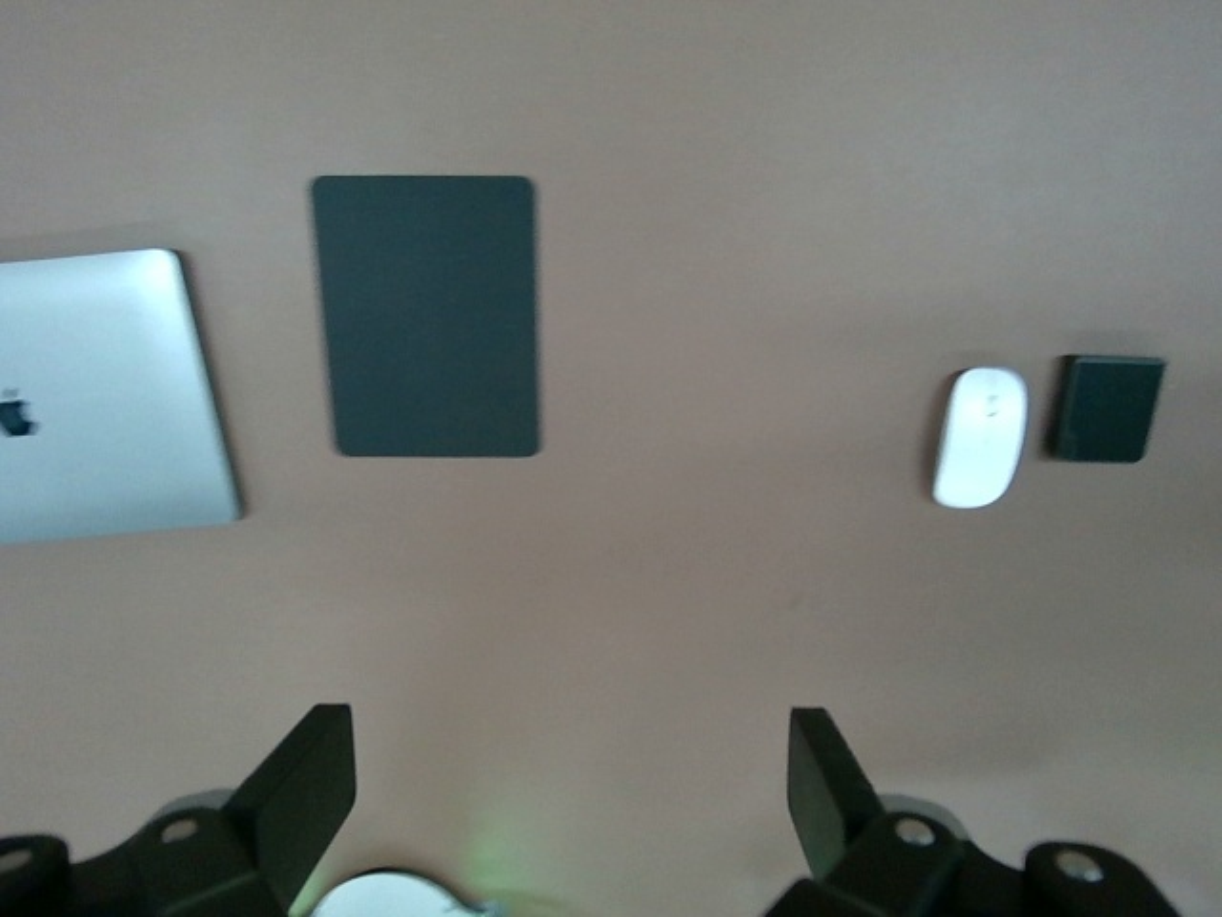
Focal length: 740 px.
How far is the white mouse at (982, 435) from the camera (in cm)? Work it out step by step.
Real size ≈ 11.1 cm
Edge pixels: (969, 507), (996, 368)
Size in pixels = √((996 − 969)² + (507 − 368)²) = 142 px
Depth = focal length × real size ÷ size in pixels = 740 × 11.1 ÷ 142 = 57.8 cm
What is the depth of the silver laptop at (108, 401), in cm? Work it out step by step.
Real size ≈ 21.5 cm
Edge pixels: (95, 256), (120, 532)
Size in pixels = √((120 − 95)² + (532 − 256)²) = 277 px
Depth = focal length × real size ÷ size in pixels = 740 × 21.5 ÷ 277 = 57.4 cm
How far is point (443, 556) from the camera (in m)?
0.610
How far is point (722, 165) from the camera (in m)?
0.532
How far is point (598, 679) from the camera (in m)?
0.645
